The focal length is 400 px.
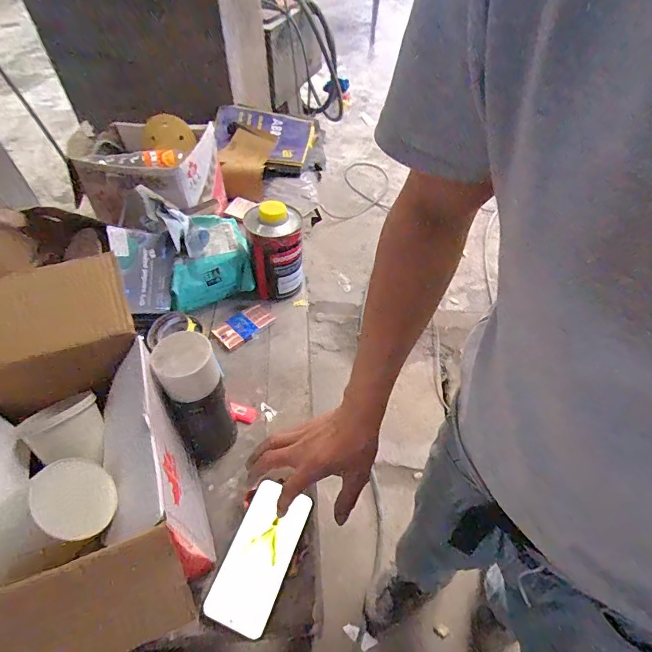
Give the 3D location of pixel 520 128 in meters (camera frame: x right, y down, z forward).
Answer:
(0.101, -0.102, 0.207)

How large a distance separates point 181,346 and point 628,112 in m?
0.41

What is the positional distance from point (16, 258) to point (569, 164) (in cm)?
63.5

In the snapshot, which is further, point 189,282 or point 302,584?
point 189,282

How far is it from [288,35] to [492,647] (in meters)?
2.09

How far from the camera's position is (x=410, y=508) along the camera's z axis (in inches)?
49.91

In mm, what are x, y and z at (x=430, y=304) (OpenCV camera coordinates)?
(119, -24, 457)

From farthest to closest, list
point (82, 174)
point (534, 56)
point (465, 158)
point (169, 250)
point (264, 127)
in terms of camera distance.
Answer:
point (264, 127), point (82, 174), point (169, 250), point (465, 158), point (534, 56)

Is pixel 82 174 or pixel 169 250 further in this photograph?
pixel 82 174

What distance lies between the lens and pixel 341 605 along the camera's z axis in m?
1.10

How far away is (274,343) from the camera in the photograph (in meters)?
0.69

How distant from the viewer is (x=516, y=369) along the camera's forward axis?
288 mm

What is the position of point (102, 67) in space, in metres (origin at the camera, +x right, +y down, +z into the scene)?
(-0.579, -0.670, 1.038)

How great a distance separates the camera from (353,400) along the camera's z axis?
1.518 feet

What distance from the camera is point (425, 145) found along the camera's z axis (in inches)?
11.59

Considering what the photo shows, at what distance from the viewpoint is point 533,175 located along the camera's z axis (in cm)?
21.0

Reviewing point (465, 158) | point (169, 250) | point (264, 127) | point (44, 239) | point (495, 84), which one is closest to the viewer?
point (495, 84)

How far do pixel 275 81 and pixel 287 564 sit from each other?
170.8 centimetres

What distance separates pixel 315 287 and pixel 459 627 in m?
1.25

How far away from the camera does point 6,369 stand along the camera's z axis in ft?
1.34

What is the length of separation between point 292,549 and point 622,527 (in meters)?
0.34

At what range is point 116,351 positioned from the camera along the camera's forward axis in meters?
0.44

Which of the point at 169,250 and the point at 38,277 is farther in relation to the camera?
the point at 169,250
